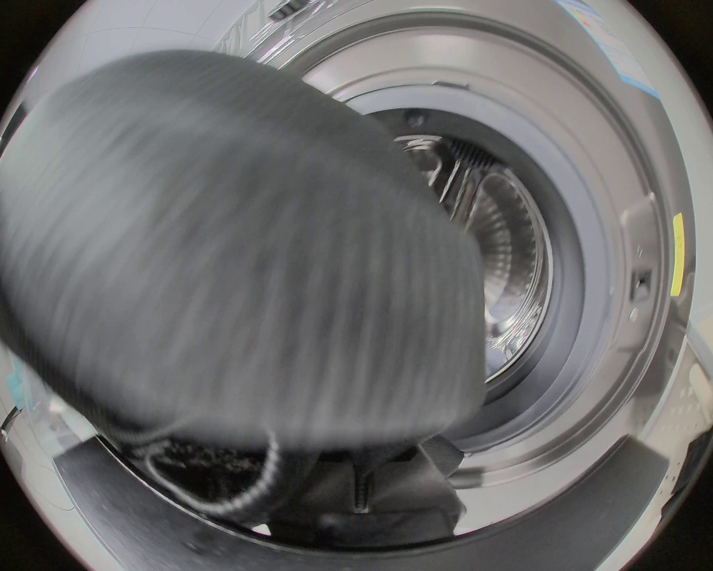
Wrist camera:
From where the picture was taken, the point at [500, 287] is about thirty-five centimetres away.
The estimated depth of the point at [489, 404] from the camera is fifteen centimetres.
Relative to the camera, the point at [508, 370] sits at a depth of sixteen centimetres.
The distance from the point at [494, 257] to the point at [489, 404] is thirty centimetres.
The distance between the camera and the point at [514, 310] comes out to thirty-three centimetres.
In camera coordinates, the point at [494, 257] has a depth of thirty-four centimetres.
